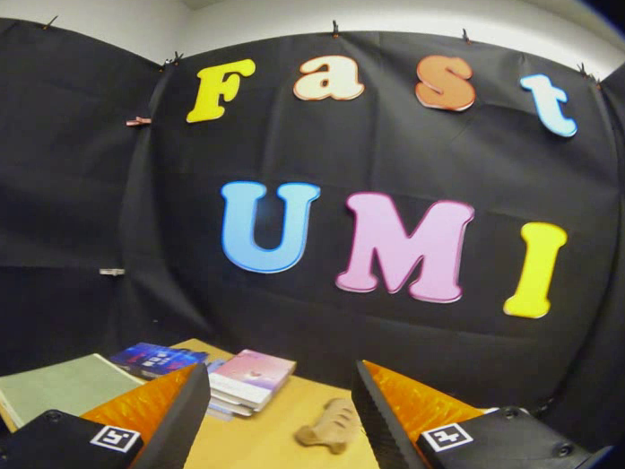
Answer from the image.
<question>the depth at point (295, 236)? Use cm.</question>
<answer>Somewhere near 85.6 centimetres.</answer>
<question>Is point (314, 400) or is point (260, 431) the farther one from the camera?</question>
<answer>The more distant is point (314, 400).</answer>
<question>From this vantage point, how far off is the wooden table at pixel (280, 463)? Use cm.</question>
<answer>Estimated at 38.8 centimetres.</answer>
<question>Which one is farther, camera-wise: the small tan toy or point (141, 171)?</question>
<answer>That's point (141, 171).</answer>
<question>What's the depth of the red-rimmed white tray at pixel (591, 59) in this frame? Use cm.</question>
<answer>I don't see any red-rimmed white tray in this image.</answer>
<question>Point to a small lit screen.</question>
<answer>No small lit screen in view, so I can't say.</answer>
